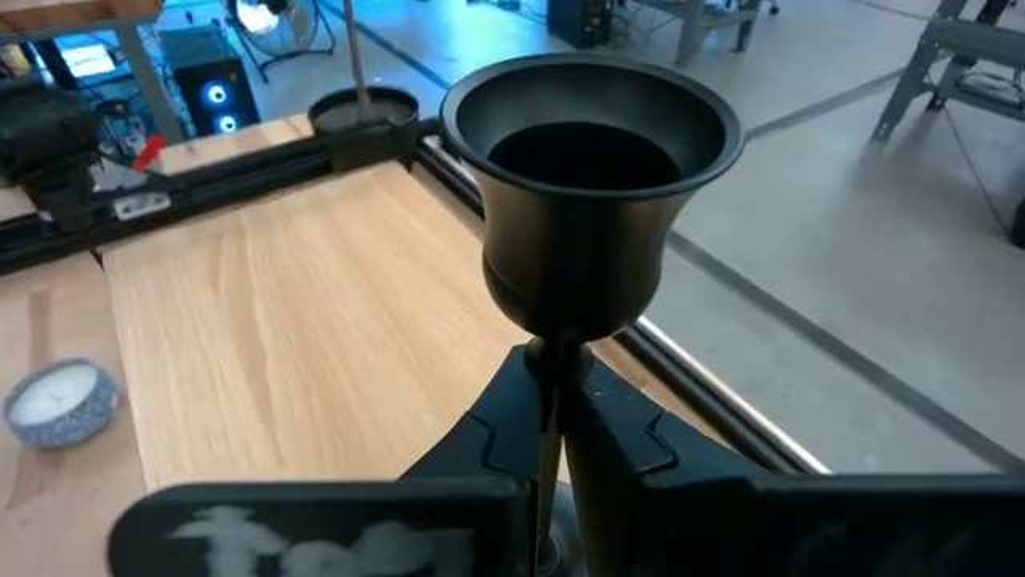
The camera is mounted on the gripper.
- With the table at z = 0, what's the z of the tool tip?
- 11.6 centimeters
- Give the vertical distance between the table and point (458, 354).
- 0.0 centimeters
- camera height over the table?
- 20.4 centimeters
